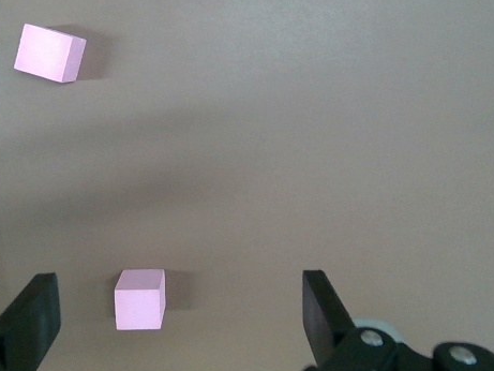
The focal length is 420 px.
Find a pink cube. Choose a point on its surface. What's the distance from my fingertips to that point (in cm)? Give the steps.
Where the fingertips would meet: at (181, 277), depth: about 16.4 cm
Pink cube: at (48, 54), depth: about 51.6 cm
Ahead = object depth - fingertip depth = 51.6 - 16.4 = 35.2 cm
Right of the fingertips: about -18.9 cm
Down from the fingertips: about -15.0 cm
Distance = sqrt(ahead^2 + right^2 + down^2) = sqrt(35.2^2 + (-18.9)^2 + (-15.0)^2) = 42.7 cm
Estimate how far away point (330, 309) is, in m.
0.12
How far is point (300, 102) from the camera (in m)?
0.58
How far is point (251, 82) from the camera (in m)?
0.58
